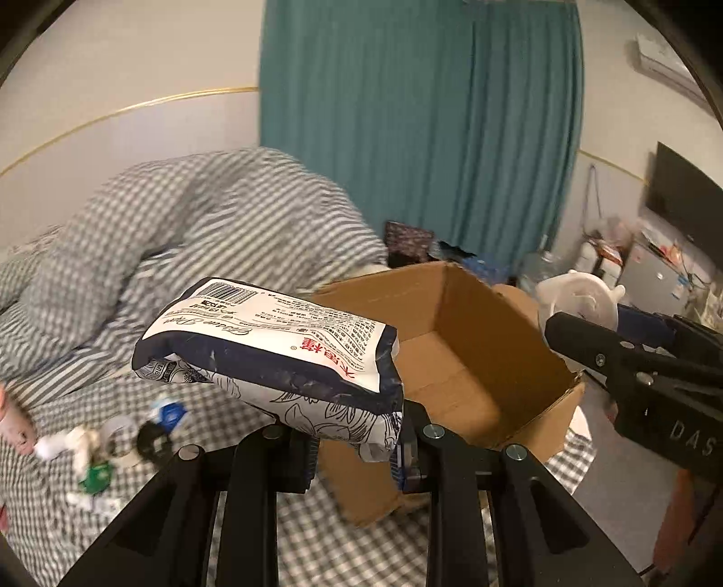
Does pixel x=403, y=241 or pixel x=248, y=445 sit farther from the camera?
pixel x=403, y=241
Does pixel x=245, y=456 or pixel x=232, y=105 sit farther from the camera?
pixel x=232, y=105
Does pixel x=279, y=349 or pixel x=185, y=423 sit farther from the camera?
pixel x=185, y=423
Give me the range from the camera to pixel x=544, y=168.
1.315 m
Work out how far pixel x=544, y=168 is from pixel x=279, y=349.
2.004 m
